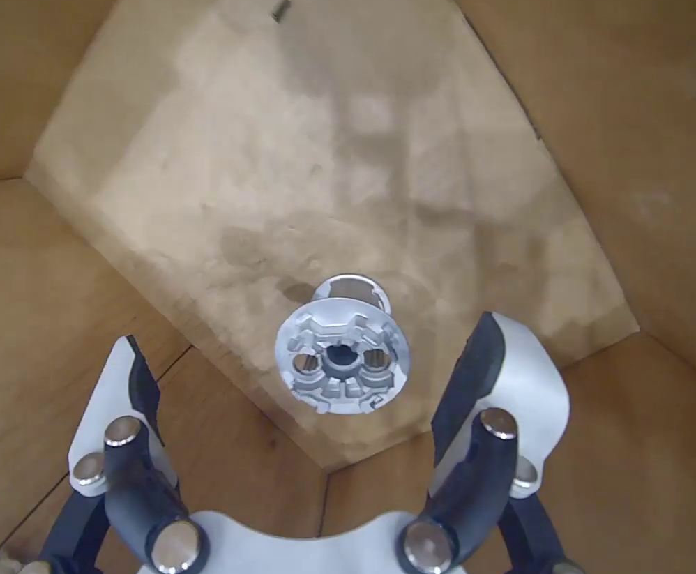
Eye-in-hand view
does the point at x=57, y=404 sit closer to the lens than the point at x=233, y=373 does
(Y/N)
Y.

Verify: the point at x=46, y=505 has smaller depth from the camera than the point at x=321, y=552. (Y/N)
N.

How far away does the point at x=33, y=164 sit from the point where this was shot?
18.0 centimetres.

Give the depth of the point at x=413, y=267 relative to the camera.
17.8 centimetres.

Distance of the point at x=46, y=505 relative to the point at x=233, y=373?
11.5 centimetres.

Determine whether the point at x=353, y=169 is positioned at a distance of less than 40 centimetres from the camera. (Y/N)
Y.

